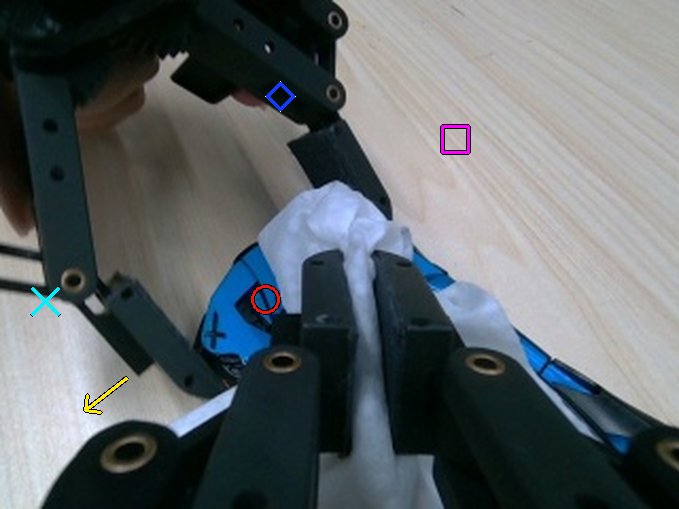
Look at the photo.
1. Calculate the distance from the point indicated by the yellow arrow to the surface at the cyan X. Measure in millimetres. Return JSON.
{"answer_mm": 41}
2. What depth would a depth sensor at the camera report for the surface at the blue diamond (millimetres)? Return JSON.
{"answer_mm": 135}
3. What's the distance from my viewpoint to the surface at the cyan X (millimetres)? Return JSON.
{"answer_mm": 145}
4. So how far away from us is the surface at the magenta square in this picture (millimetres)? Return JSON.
{"answer_mm": 205}
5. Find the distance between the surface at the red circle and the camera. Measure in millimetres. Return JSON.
{"answer_mm": 117}
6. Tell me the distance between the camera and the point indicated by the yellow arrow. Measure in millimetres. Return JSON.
{"answer_mm": 127}
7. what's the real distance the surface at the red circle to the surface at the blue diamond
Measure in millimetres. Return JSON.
{"answer_mm": 61}
